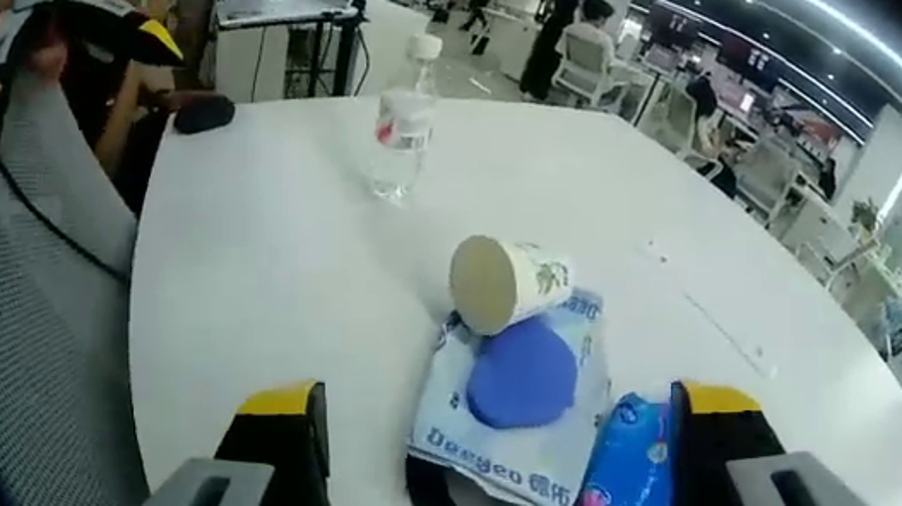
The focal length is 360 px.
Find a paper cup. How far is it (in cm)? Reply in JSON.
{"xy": [507, 282], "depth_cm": 23.4}
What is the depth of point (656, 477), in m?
0.185
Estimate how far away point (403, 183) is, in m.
0.380
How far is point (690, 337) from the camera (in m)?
0.358
